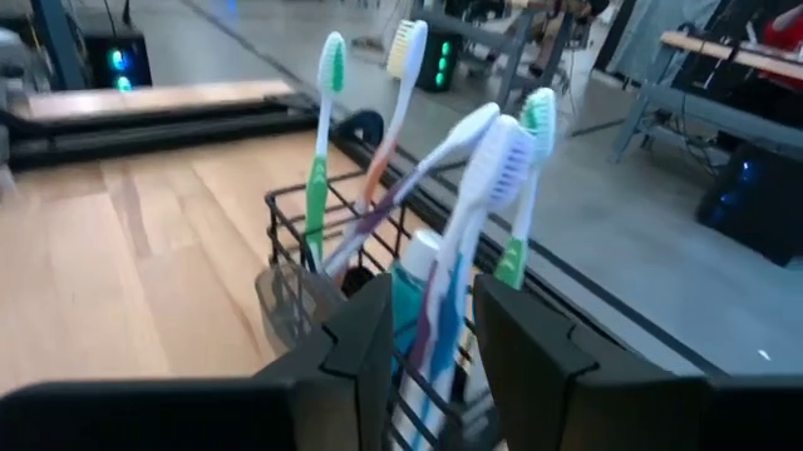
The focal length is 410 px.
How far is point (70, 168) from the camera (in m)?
0.381
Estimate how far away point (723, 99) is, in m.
2.334
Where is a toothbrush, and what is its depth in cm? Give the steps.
Pixel: (333, 54)
Opposite edges: (312, 263), (335, 31)
Apparent size = sqrt((335 - 312)^2 + (263 - 31)^2) = 233 px
True size: about 12.7 cm
Depth = focal length * true size / apparent size = 410 * 12.7 / 233 = 22.3 cm
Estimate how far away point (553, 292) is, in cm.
31.6
